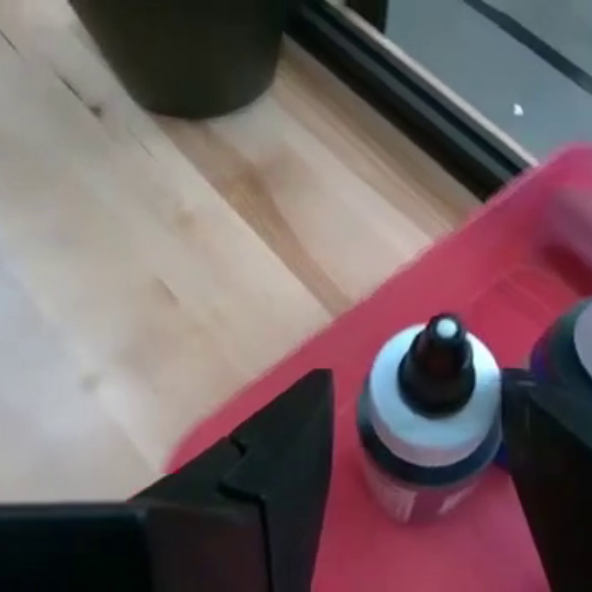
- Measured horizontally, which side edge of the photo is a longer distance from the black-capped bottle located at (434, 385): right or left?
- left
- Moving the black-capped bottle located at (434, 385) away from the photo's centre by pulling: which side is the puller on, right or left?
- right
